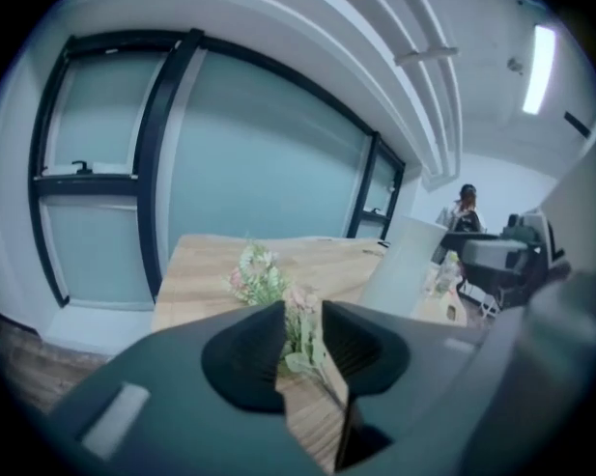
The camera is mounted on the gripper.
- the surface at (388, 217)/the surface at (348, 153) closer to camera: the surface at (348, 153)
- distance from camera to the surface at (314, 226): 134 cm
- range to the surface at (361, 227): 178 cm
- range the surface at (329, 174) to the surface at (348, 153): 32 cm
